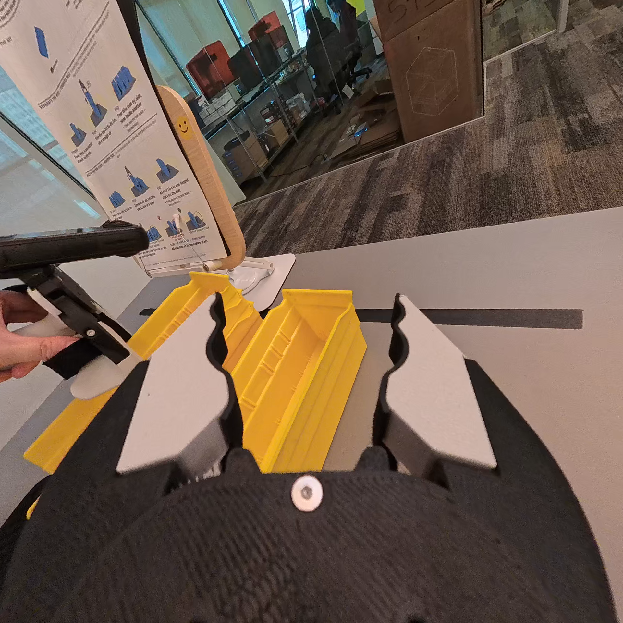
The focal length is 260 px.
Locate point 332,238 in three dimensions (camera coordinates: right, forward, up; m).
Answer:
(0.158, 1.943, 0.546)

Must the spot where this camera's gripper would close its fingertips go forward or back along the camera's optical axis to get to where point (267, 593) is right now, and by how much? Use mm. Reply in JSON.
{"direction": "back", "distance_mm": 114}

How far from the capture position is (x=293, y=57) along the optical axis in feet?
13.354

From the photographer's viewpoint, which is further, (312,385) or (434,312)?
(434,312)

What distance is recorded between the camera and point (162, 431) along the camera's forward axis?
6.5 cm

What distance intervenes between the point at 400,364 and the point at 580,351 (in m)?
0.273

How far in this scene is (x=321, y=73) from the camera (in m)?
4.096

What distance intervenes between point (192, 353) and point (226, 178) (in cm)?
401.1

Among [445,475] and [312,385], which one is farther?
[312,385]

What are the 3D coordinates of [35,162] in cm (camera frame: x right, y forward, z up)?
(-244.4, 231.2, 132.2)

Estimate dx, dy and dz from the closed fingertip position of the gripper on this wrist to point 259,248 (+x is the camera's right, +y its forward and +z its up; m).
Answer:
(-0.482, 2.274, 0.570)

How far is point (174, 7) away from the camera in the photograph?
10.980ft

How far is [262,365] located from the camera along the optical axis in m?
0.313

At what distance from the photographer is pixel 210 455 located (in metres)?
0.068

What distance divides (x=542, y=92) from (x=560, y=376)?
8.684 feet

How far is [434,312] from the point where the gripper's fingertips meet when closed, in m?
0.248

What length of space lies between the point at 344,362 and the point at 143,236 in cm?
24.5

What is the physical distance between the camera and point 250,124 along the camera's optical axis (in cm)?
379.4

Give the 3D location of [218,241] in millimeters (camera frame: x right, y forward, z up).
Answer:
(-139, 391, 104)

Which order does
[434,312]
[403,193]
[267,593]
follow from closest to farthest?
1. [267,593]
2. [434,312]
3. [403,193]

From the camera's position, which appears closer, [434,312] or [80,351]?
[80,351]

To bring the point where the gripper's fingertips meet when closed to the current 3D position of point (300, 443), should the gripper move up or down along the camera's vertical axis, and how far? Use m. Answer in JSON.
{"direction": "down", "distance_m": 0.133}

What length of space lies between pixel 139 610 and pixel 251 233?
2924 millimetres

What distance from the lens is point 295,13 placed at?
4351 millimetres

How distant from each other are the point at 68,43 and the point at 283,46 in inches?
208.13

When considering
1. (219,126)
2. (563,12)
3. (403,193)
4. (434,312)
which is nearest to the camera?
(434,312)

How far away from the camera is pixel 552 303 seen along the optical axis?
282mm
